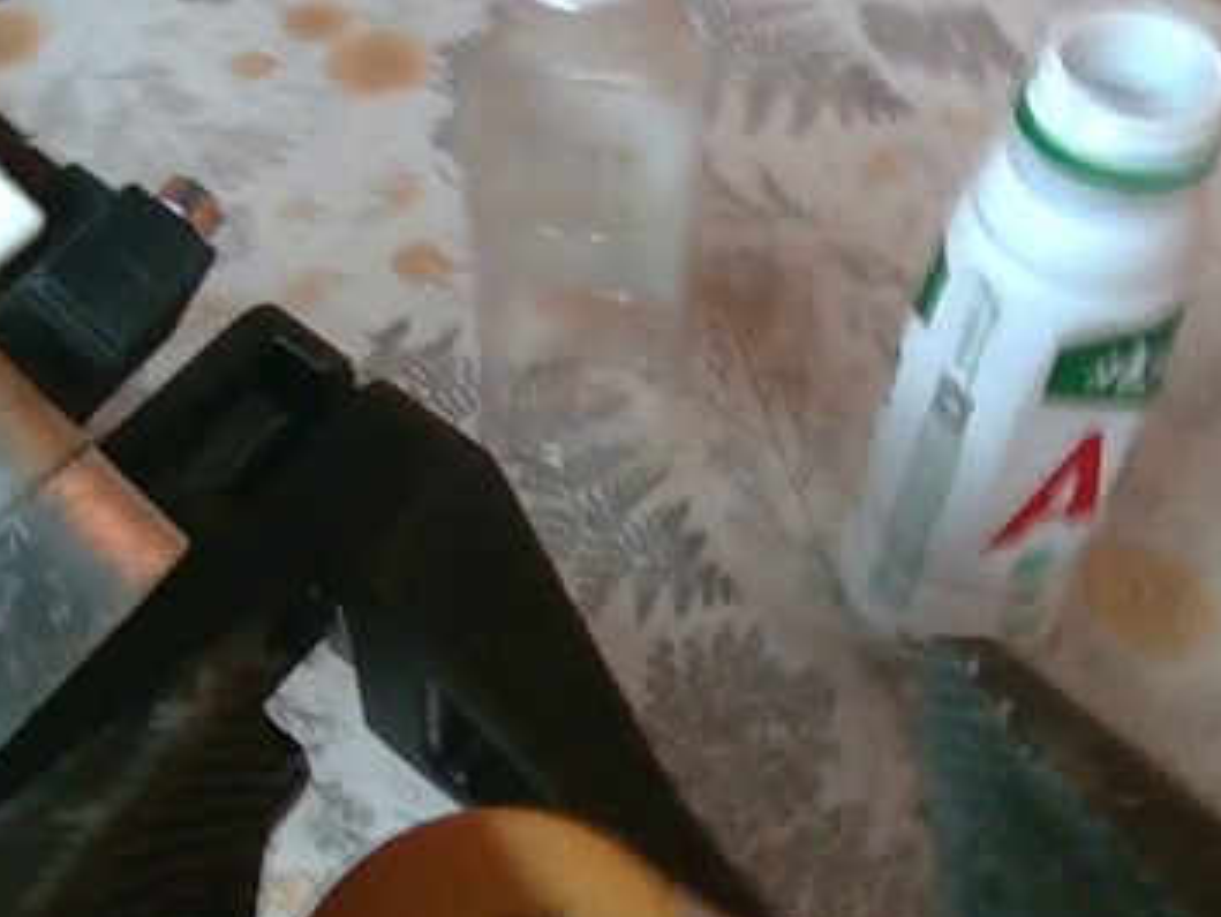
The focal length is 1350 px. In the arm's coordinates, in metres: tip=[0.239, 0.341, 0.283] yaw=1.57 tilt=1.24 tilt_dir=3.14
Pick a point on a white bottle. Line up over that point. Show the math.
White bottle: pixel (1053, 299)
Going straight down, the gripper lands: below the picture
Gap right in the picture ≈ 0.097 m
Gap up in the picture ≈ 0.144 m
Picture right, in the arm's axes = (cos(yaw), sin(yaw)) = (cos(1.57), sin(1.57)) = (0.001, 1.000)
Picture up, in the arm's axes = (-sin(yaw), cos(yaw)) = (-1.000, 0.001)
Move = gap right × picture right + gap up × picture up = 0.097 × (0.001, 1.000) + 0.144 × (-1.000, 0.001) = (-0.144, 0.097) m
Target = tip + move = (0.239, 0.341) + (-0.144, 0.097) = (0.095, 0.438) m
Distance to move = √((-0.144)² + 0.097²) = 0.174 m
Lined up already (within 0.02 m)? 0.174 ≥ 0.02, so no
